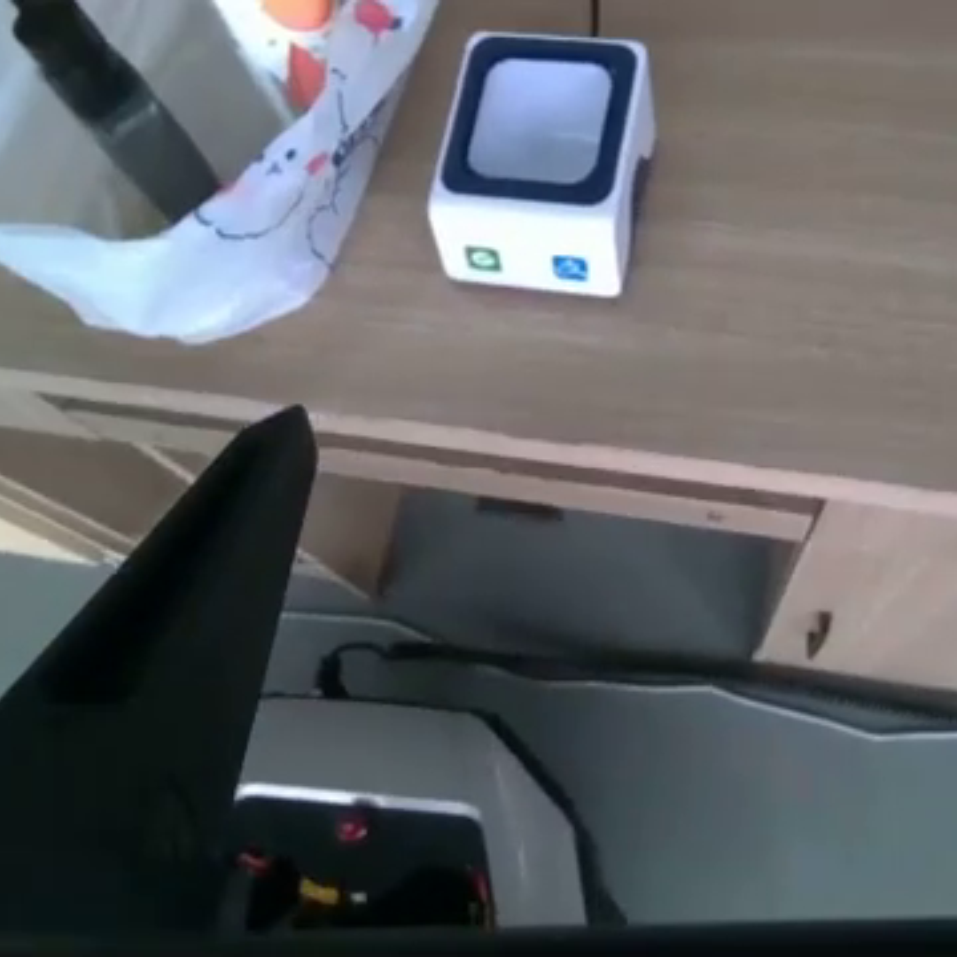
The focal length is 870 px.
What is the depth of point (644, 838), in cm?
100.1
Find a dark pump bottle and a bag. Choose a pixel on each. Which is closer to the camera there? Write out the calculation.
Dark pump bottle: pixel (102, 91), depth ~ 39.9 cm
Bag: pixel (9, 182), depth ~ 45.2 cm
Depths: 39.9 < 45.2
Answer: dark pump bottle
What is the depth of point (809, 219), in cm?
44.6
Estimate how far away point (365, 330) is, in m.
0.442
